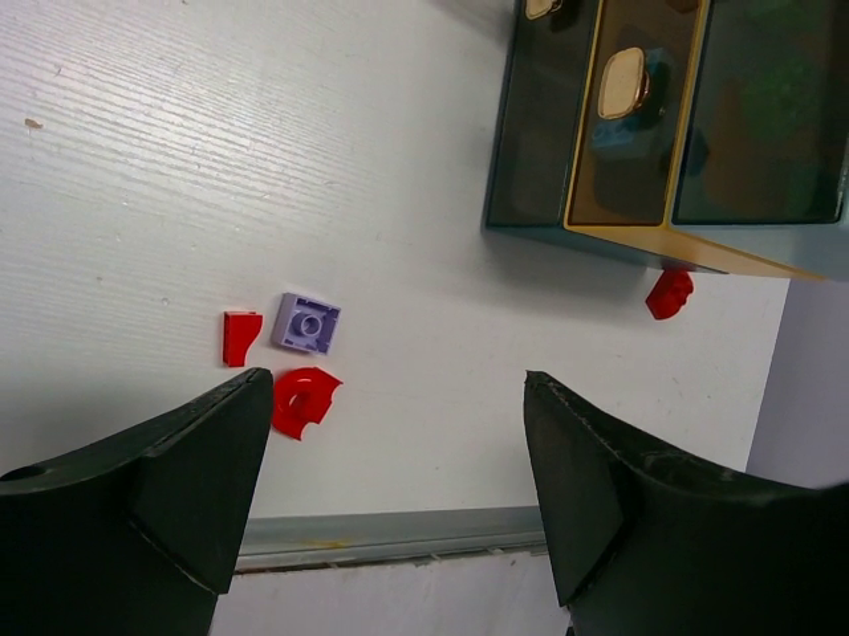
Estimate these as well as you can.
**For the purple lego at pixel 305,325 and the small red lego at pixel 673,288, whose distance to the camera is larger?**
the small red lego

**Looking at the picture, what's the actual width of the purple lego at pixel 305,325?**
3.5 cm

